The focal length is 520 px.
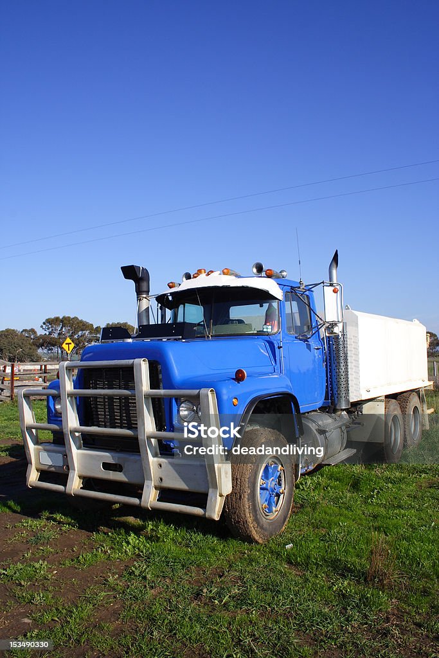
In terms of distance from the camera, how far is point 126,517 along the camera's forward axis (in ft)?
17.3

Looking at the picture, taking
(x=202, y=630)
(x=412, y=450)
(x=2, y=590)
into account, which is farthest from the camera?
(x=412, y=450)

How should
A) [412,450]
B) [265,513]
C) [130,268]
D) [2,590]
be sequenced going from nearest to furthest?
[2,590], [265,513], [130,268], [412,450]

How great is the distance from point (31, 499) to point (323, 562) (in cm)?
392

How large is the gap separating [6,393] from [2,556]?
16.9 metres

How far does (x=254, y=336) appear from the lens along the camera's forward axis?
5.92m

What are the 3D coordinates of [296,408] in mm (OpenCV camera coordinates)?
(828, 853, 5582)

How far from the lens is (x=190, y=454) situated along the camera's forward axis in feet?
14.3

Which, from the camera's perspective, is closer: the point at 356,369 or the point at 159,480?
the point at 159,480

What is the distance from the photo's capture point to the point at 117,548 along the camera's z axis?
469 centimetres

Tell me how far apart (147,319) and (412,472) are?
428cm

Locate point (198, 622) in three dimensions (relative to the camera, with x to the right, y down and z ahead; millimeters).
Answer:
(-135, 1934, 3418)

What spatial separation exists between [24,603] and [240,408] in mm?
2202

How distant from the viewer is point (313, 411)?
23.4 feet

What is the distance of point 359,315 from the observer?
7691mm

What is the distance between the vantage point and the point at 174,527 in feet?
16.8

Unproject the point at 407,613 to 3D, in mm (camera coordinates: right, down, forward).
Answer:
(1268, 1922, 3512)

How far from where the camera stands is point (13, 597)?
3.91 metres

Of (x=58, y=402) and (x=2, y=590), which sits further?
(x=58, y=402)

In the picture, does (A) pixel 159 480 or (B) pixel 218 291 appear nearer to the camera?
(A) pixel 159 480

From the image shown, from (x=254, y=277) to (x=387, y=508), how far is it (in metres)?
2.96

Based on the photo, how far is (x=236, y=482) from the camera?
4.55 metres

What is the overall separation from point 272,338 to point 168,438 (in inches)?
81.6
